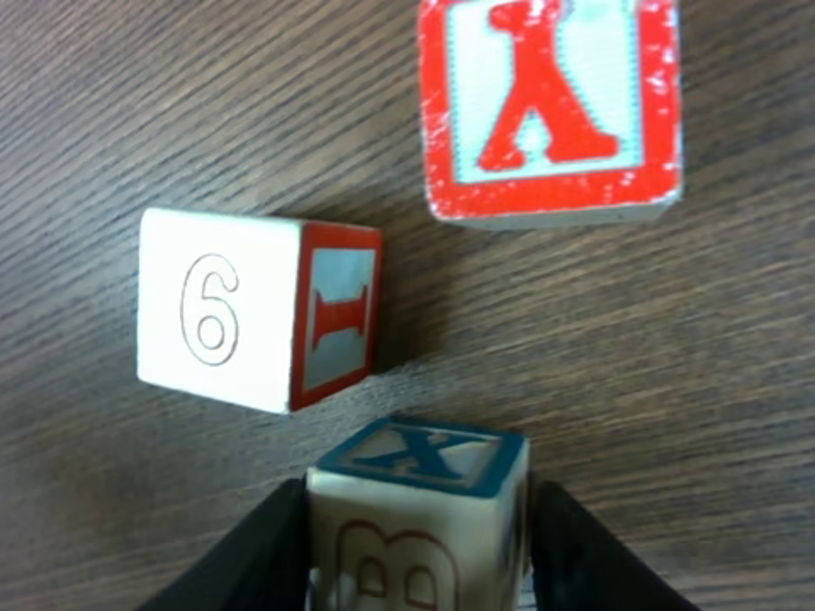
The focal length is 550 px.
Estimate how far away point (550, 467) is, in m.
0.10
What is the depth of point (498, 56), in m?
0.07
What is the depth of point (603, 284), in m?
0.10
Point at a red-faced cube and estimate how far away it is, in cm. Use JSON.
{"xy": [550, 84], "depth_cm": 6.6}
